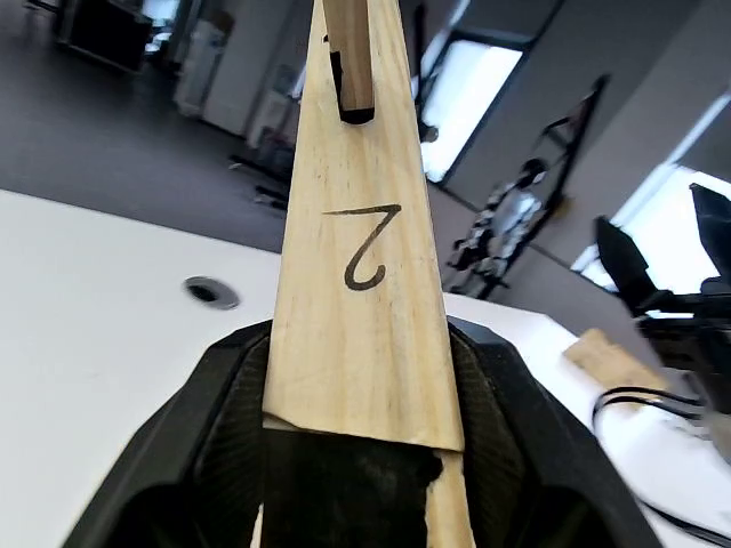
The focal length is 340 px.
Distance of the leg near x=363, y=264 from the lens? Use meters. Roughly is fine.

~0.09 metres

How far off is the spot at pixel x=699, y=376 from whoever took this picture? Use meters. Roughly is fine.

~0.21 metres

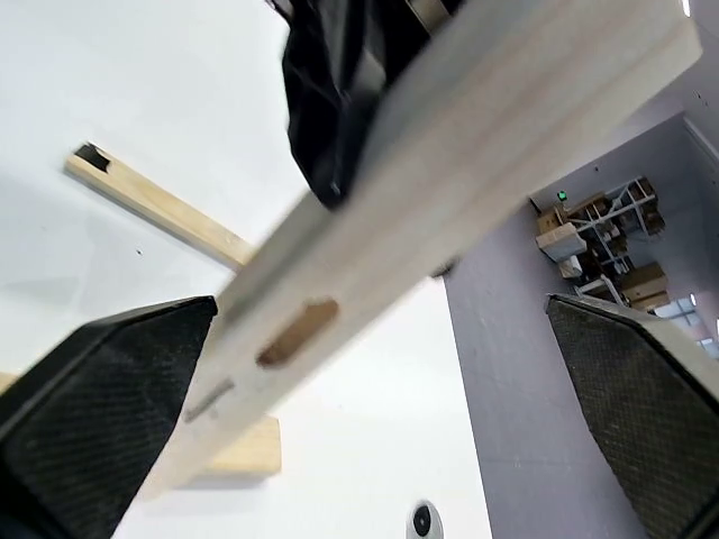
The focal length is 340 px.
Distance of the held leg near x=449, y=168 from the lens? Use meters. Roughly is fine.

~0.07 metres

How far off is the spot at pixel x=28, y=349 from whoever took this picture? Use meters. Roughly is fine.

~0.19 metres

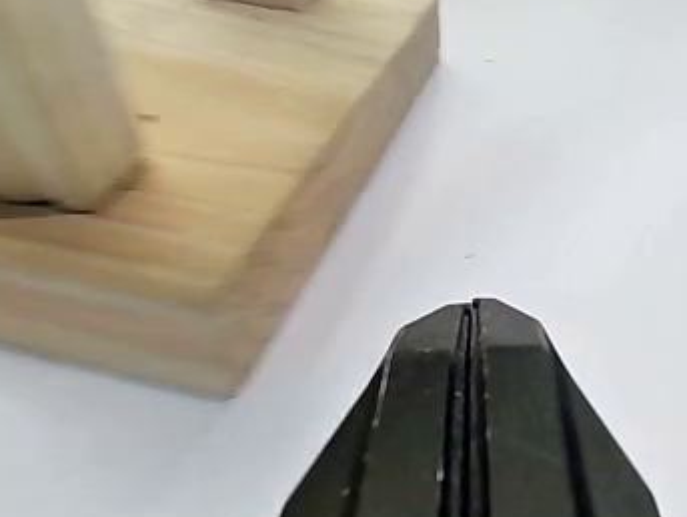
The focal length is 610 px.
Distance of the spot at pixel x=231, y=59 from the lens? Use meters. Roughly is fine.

~0.18 metres

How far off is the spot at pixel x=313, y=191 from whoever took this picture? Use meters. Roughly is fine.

~0.15 metres

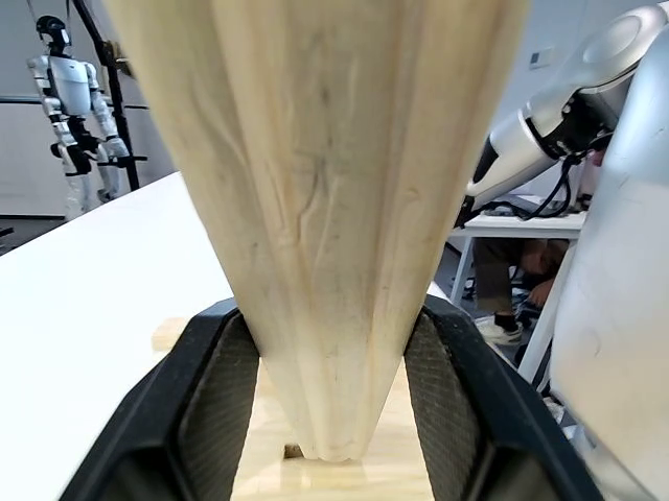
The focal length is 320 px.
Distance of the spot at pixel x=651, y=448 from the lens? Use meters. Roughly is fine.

~0.19 metres

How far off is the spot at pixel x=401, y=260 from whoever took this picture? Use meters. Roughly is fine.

~0.06 metres

